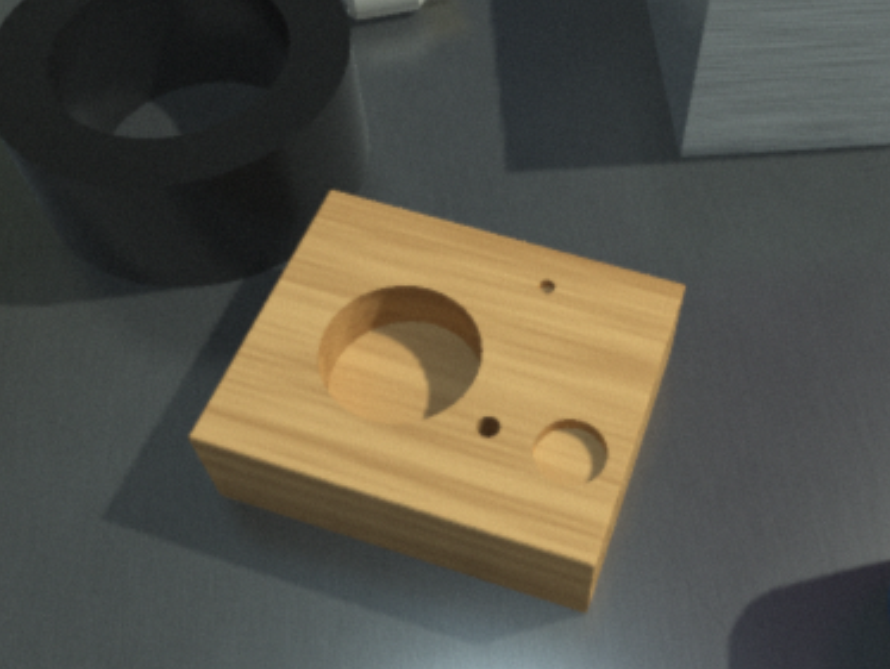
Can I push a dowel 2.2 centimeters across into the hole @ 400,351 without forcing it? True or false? true
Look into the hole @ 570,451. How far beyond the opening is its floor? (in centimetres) around 0.5 centimeters
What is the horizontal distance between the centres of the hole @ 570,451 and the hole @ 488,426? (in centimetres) around 2.3 centimeters
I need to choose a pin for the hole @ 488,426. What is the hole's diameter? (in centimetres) around 0.6 centimeters
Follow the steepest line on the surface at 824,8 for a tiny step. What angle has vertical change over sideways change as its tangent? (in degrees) around 90°
